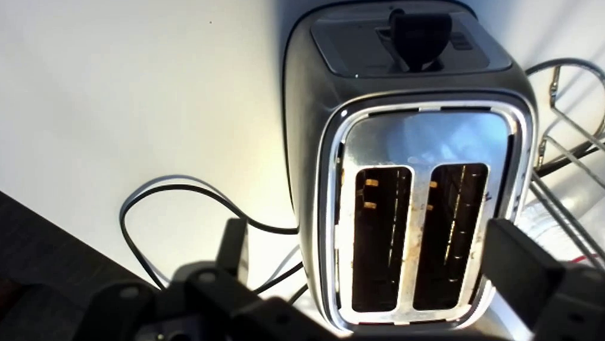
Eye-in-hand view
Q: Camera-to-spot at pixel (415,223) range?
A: 12.0 in
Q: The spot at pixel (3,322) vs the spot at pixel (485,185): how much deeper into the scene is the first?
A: 27.2 in
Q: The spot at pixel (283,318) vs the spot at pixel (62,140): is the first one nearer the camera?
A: yes
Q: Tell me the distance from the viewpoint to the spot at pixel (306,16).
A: 15.3 in
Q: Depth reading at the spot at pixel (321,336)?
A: 3.4 in
